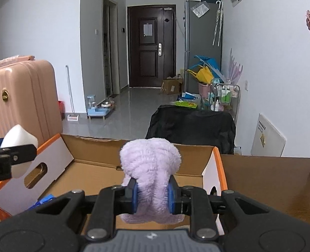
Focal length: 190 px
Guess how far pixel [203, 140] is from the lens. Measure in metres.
1.04
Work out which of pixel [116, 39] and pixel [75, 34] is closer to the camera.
pixel [75, 34]
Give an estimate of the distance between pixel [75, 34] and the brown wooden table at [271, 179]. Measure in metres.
2.73
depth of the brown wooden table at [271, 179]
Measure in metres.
0.33
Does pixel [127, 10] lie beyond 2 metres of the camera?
yes
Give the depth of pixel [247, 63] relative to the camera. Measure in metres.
1.49
